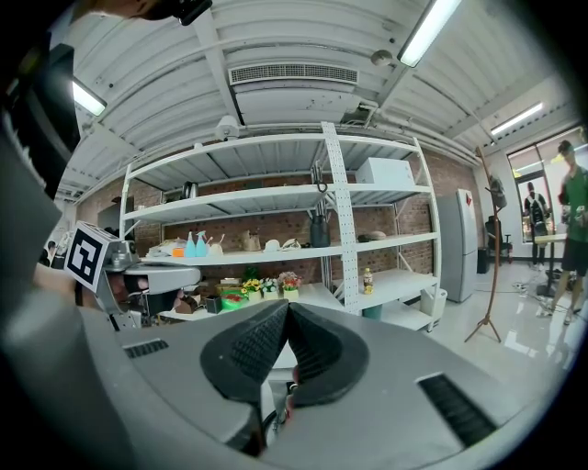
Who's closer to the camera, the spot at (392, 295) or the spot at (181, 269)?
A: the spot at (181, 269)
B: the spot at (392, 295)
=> A
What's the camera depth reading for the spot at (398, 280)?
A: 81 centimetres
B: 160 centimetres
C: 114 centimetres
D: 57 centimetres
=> C
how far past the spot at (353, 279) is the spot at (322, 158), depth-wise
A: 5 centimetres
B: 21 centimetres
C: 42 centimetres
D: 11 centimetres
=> C
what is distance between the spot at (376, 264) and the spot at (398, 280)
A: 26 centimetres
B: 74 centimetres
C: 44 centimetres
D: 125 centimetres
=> C
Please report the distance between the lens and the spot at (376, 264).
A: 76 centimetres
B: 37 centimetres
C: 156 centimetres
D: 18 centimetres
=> C
